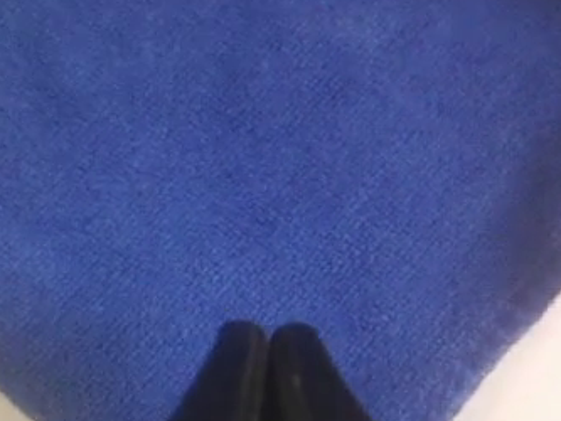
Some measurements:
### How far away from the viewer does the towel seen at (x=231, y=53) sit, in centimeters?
about 16.0 centimeters

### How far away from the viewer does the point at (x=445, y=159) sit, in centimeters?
about 15.9 centimeters

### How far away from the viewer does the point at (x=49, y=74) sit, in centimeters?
about 16.1 centimeters

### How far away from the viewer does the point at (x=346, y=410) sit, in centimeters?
about 9.3 centimeters

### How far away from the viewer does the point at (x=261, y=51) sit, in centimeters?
about 15.9 centimeters

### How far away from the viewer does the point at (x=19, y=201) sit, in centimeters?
about 16.0 centimeters

